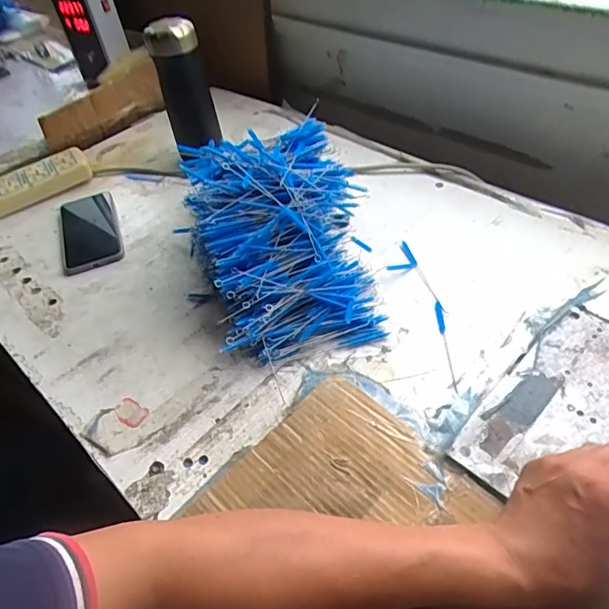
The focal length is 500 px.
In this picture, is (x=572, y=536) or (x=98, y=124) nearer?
(x=572, y=536)

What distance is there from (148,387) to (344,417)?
0.21m

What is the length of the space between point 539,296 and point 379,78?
20.95 inches

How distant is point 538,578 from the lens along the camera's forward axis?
320 millimetres

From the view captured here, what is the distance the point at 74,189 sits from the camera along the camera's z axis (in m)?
0.81

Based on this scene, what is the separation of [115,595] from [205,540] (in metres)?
0.05

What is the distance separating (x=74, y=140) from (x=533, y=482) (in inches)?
37.06

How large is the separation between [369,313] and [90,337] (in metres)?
0.32

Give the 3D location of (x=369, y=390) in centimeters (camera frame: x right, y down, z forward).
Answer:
(6.3, 8.4, 49.3)

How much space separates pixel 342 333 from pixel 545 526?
10.40 inches

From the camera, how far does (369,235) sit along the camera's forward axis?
2.133 ft

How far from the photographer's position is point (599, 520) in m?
0.32

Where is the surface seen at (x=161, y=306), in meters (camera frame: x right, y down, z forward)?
(-0.174, 0.002, 0.610)

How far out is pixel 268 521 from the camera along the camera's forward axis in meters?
0.33

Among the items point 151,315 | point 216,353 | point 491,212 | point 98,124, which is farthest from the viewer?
point 98,124

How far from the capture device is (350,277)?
566 millimetres

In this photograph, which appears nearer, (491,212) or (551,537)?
(551,537)

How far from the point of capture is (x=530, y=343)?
0.51 m

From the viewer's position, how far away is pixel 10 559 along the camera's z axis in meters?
0.26

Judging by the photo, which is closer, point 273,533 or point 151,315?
point 273,533

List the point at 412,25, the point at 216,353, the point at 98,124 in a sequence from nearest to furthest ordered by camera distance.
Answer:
the point at 216,353 → the point at 412,25 → the point at 98,124

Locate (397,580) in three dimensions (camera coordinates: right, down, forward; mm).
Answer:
(59, 174, 316)

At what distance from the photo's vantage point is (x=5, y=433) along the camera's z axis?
1.25 meters
